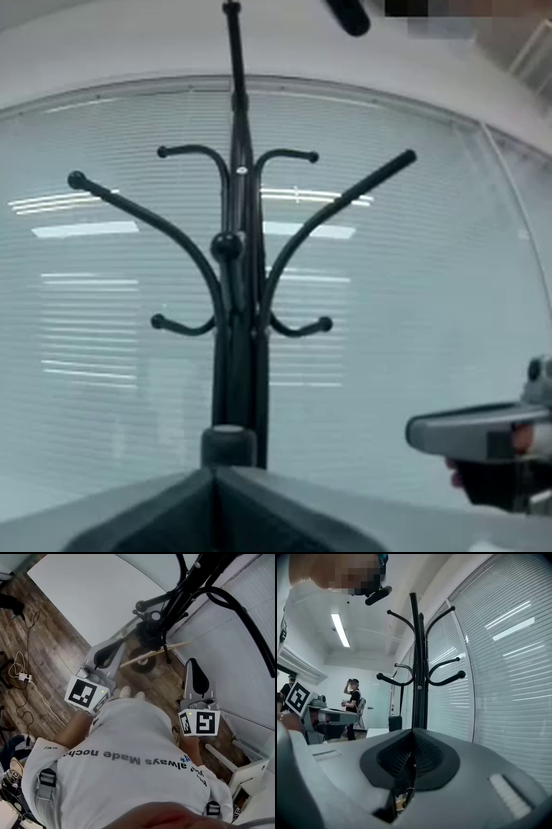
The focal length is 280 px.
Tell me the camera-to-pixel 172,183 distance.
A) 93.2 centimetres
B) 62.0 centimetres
A) 93.2 centimetres
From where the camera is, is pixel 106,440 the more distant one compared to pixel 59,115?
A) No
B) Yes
A) No
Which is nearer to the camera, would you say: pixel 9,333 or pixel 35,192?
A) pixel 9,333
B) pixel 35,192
A) pixel 9,333
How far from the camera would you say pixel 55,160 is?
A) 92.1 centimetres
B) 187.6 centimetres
A) 92.1 centimetres
